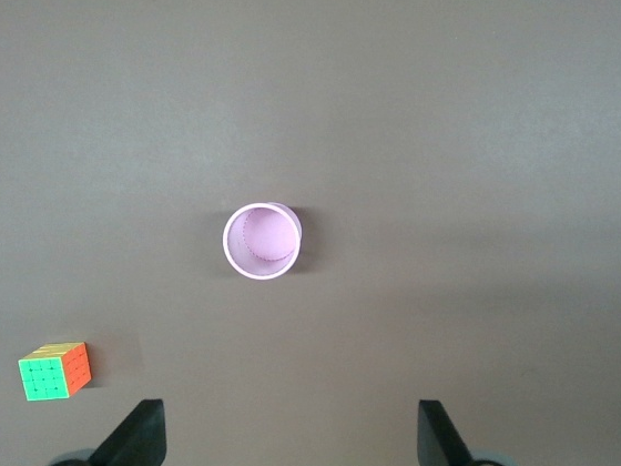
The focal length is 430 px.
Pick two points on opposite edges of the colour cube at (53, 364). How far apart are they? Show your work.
Real size ≈ 8.1 cm
Edge pixels: (52, 343), (57, 398)
Size in the image = √((57 - 52)² + (398 - 343)²) = 55 px
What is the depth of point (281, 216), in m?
0.58
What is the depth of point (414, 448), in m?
0.65
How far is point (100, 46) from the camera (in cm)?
55.4
